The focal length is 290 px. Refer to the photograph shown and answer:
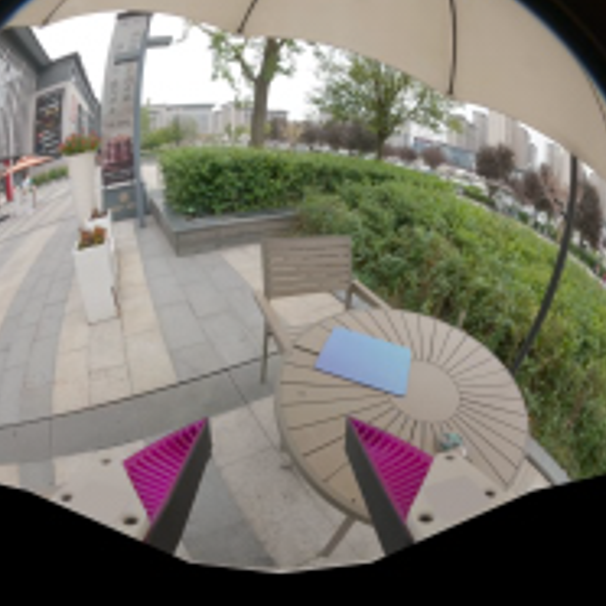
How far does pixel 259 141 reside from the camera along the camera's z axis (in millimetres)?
4334

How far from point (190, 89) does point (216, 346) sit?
225.98 inches

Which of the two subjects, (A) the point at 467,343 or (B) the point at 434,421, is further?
(A) the point at 467,343

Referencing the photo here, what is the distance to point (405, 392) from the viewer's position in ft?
2.333

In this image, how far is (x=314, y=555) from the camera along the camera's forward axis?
2.873 ft

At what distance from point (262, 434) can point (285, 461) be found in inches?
7.75

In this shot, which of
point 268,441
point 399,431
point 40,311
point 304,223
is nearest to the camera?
point 399,431

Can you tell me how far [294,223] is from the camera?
3.713 m

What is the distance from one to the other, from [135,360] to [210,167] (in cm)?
240.0

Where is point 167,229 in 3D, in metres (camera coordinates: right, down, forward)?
(-1.688, -0.948, 3.240)

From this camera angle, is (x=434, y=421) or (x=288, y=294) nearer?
(x=434, y=421)

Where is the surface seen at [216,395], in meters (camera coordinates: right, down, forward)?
(-0.505, 0.547, 1.570)

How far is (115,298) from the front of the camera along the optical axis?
1.940 metres

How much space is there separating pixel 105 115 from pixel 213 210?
113.58 inches

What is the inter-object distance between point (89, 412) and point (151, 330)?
833mm

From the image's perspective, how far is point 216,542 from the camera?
0.877 metres

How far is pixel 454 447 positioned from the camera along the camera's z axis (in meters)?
0.536

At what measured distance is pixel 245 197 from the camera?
3.457 m

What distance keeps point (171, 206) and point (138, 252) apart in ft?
3.042

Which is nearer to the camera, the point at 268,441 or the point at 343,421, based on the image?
the point at 343,421

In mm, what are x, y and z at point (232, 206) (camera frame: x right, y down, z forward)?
(-878, -1243, 3443)

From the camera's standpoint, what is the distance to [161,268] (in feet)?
9.091

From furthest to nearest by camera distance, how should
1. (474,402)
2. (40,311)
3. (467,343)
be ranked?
(40,311)
(467,343)
(474,402)
